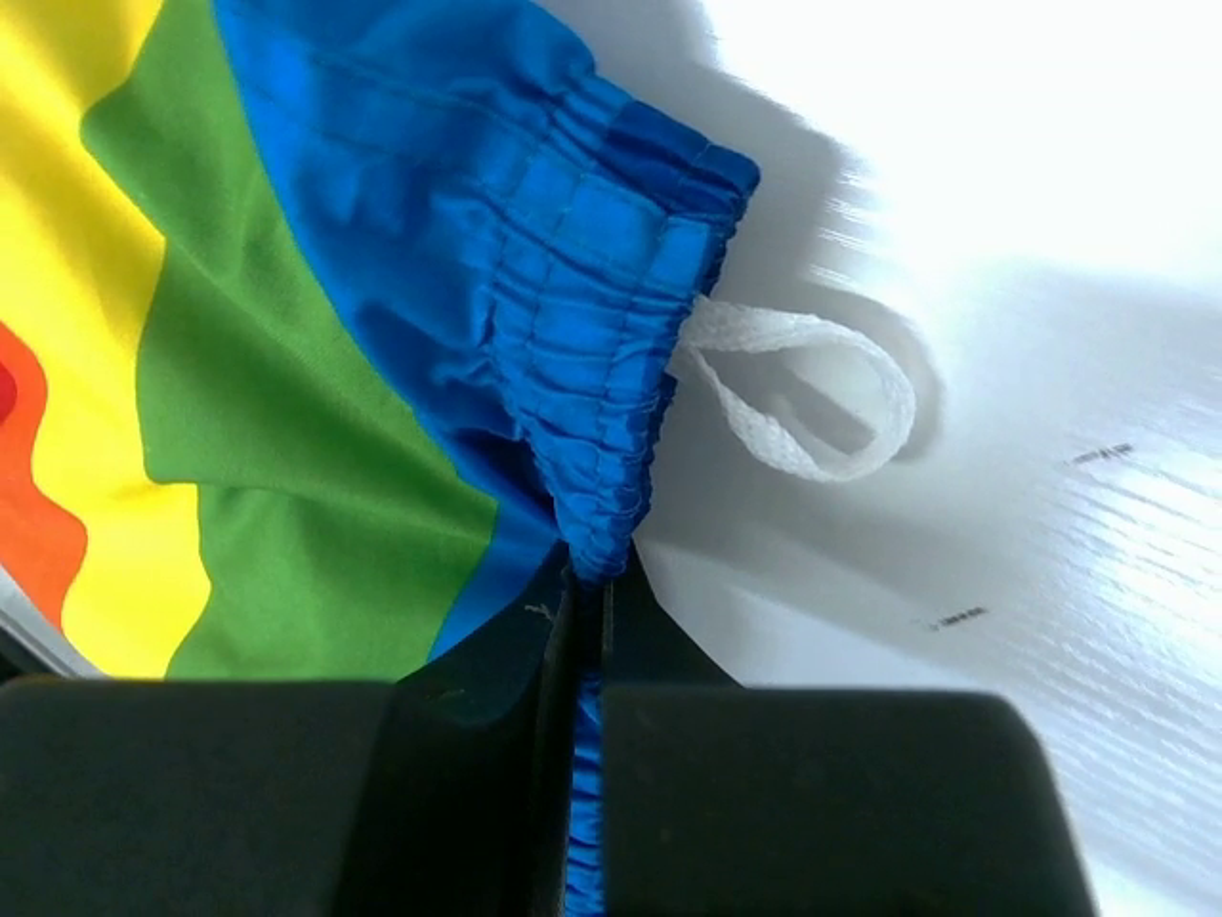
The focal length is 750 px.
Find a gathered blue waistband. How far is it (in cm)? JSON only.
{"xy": [592, 344], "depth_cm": 10.7}
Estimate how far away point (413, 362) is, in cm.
12.2
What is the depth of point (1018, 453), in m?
0.11
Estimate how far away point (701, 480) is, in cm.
13.7
